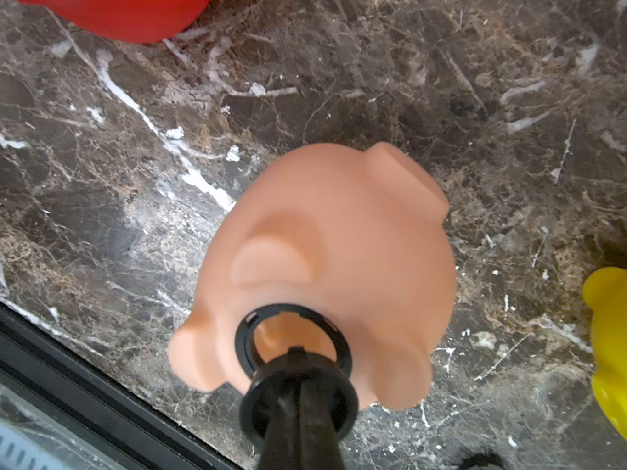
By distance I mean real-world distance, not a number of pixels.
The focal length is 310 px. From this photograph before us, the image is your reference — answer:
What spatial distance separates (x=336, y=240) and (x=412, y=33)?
14.0cm

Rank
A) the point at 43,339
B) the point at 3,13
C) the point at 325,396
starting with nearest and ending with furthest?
the point at 325,396, the point at 3,13, the point at 43,339

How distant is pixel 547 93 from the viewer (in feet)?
0.579

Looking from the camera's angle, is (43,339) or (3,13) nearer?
(3,13)

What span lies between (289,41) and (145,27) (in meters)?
0.079

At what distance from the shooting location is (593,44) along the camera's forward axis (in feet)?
0.557

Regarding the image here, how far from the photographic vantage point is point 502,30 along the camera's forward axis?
17.0cm

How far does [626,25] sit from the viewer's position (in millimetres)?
167

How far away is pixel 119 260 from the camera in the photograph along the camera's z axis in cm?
21.4

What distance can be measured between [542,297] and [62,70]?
334mm

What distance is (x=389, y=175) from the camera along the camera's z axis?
11.0 cm

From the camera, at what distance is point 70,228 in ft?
0.690

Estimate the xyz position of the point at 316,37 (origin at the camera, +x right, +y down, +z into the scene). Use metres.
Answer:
(0.001, -0.107, 0.175)

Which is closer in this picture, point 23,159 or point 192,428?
point 23,159

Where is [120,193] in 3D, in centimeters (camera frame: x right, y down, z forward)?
(-13.1, -2.6, 20.2)

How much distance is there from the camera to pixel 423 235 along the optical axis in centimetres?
10.9

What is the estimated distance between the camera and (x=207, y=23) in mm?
176

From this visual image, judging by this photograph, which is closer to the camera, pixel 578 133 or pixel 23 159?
pixel 578 133

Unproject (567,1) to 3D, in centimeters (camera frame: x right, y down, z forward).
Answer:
(13.5, -11.6, 16.6)

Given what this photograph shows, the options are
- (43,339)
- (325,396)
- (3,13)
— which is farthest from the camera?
(43,339)

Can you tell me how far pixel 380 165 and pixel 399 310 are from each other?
47mm

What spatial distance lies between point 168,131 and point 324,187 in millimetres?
138

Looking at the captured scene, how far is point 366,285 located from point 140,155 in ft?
0.571
